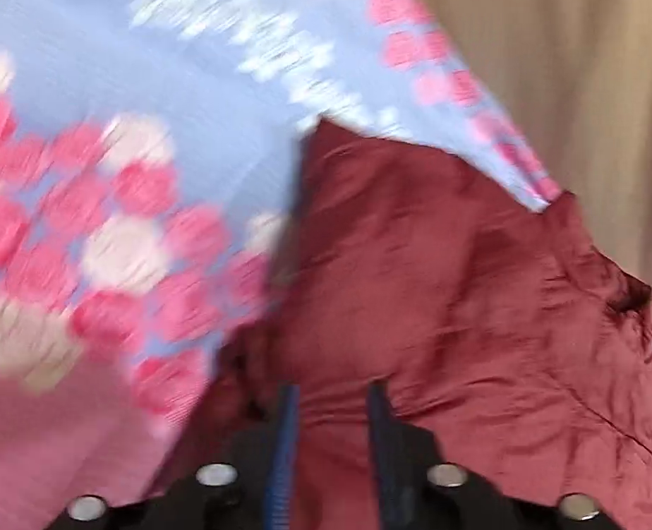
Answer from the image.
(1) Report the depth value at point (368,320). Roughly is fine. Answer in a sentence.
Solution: Point (368,320) lies at roughly 0.20 metres from the camera.
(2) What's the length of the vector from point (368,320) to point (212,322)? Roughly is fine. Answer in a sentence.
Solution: In the real scene, point (368,320) and point (212,322) are separated by 0.07 metres, point to point.
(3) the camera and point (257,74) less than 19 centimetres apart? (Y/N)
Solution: N
